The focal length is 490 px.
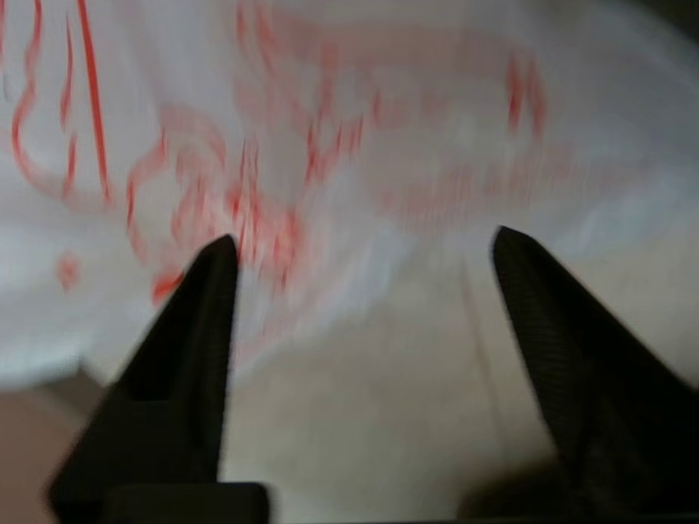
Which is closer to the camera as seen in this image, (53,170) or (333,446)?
(53,170)

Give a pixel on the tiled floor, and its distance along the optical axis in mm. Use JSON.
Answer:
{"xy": [371, 415], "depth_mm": 441}

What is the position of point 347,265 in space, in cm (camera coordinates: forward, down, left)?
(32.7, 0.2, 0.2)

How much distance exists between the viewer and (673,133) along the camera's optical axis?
28.0 centimetres

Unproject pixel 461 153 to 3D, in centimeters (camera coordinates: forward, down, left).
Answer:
(27.8, -6.0, -6.1)

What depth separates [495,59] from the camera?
0.246m

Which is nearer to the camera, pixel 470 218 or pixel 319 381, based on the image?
pixel 470 218

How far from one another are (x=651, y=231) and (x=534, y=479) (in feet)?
1.055

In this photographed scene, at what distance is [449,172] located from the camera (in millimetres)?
286

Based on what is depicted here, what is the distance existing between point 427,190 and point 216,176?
0.123 m

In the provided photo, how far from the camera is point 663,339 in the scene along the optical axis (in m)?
0.396

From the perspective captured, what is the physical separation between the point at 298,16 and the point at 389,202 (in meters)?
0.114

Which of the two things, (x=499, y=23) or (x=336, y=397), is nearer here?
(x=499, y=23)

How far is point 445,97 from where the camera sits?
256mm

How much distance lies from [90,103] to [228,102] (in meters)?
0.072

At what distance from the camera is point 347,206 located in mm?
297

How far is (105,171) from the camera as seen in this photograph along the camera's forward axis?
10.74 inches

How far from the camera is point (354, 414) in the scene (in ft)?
1.436
